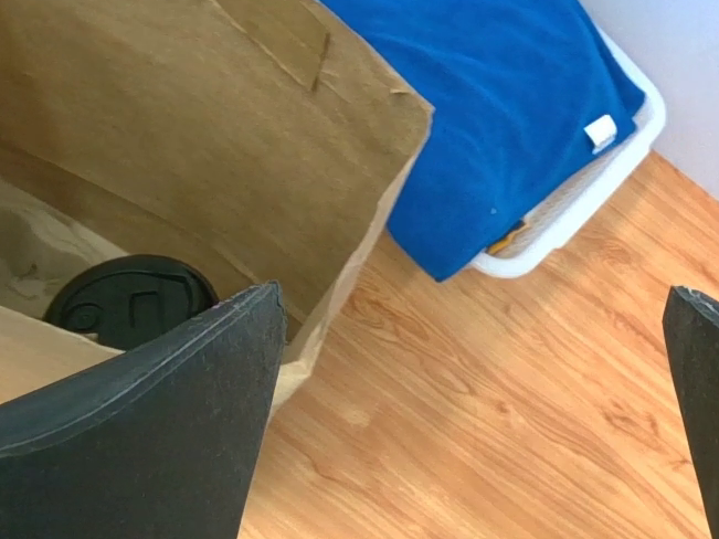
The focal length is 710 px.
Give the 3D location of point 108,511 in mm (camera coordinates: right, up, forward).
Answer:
(-28, -27, 89)

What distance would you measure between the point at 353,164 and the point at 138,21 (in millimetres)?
125

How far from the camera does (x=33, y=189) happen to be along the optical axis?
0.531 m

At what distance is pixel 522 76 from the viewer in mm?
534

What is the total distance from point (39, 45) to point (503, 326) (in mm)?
383

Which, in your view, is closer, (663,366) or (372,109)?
(372,109)

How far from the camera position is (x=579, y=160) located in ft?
1.844

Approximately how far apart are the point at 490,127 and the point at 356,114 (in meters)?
0.225

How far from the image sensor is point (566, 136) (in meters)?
0.547

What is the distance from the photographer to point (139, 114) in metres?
0.415

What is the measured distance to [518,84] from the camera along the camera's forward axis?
531 millimetres

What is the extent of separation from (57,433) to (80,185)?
457mm

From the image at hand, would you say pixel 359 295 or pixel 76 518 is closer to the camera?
pixel 76 518

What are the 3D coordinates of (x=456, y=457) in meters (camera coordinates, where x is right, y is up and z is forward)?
(0.075, -0.141, 0.540)

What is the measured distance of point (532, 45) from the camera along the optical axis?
551 millimetres

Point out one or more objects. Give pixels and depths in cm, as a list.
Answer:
- bag (29, 40): 40.2 cm
- coffee (131, 296): 48.1 cm

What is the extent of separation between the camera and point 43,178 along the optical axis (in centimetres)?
51.6

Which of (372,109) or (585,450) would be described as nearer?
(372,109)
